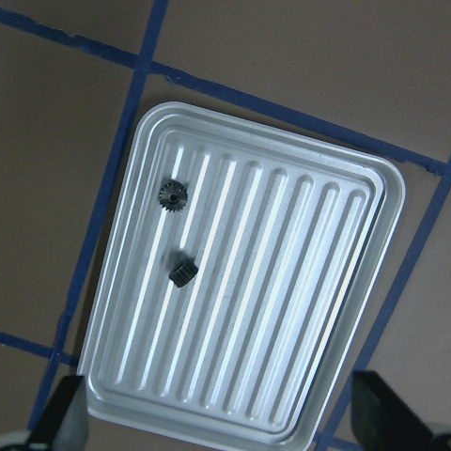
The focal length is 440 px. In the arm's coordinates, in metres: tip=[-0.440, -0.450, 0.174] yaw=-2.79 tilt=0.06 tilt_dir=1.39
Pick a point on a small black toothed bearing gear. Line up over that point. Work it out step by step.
Small black toothed bearing gear: at (185, 272)
Where the gripper would land: (206, 262)
Error right in the picture ≈ -0.017 m
Error up in the picture ≈ -0.005 m
Picture right, in the arm's axes = (cos(yaw), sin(yaw)) = (cos(-2.79), sin(-2.79)) = (-0.939, -0.344)
Picture up, in the arm's axes = (-sin(yaw), cos(yaw)) = (0.344, -0.939)
Move = error right × picture right + error up × picture up = -0.017 × (-0.939, -0.344) + (-0.005) × (0.344, -0.939) = (0.014, 0.011) m
Target = tip + move = (-0.440, -0.450) + (0.014, 0.011) = (-0.426, -0.439) m
Distance to move = √(0.014² + 0.011²) = 0.018 m
Lined up before moving (within 0.02 m)? 0.018 < 0.02, so yes
